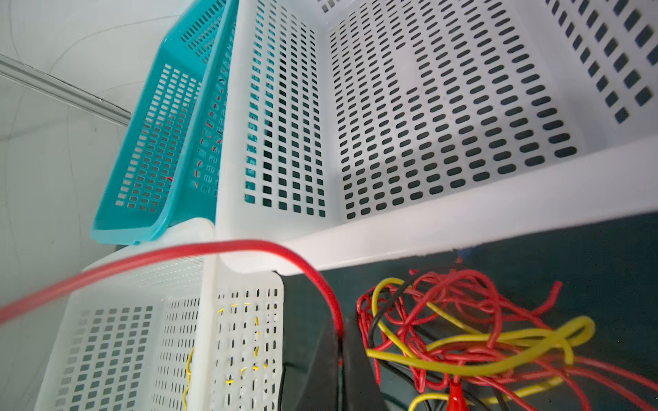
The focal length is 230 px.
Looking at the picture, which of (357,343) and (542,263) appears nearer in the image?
(357,343)

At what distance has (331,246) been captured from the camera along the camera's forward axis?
10.4 cm

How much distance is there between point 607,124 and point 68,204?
92.2 centimetres

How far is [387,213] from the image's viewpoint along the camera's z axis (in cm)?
9.4

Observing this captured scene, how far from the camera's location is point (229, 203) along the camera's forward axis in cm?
16.3

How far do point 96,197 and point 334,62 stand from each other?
71.8 centimetres

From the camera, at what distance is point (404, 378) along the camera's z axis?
0.166m

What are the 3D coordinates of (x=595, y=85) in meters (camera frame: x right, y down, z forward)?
(0.150, -0.062, 0.135)

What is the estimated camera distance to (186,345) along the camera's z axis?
315 millimetres

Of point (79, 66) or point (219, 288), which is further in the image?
point (79, 66)

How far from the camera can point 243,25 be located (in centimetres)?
22.8

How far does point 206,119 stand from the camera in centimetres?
23.4

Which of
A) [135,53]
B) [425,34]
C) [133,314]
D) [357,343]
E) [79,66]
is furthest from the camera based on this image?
[79,66]

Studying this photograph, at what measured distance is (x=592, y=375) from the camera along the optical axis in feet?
0.391

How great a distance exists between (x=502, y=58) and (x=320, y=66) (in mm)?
198

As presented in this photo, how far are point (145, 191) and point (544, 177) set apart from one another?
492 millimetres

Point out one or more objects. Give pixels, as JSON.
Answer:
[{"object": "red strand", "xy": [249, 245]}]

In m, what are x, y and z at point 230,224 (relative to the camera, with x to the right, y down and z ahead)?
(-0.074, 0.017, 0.156)
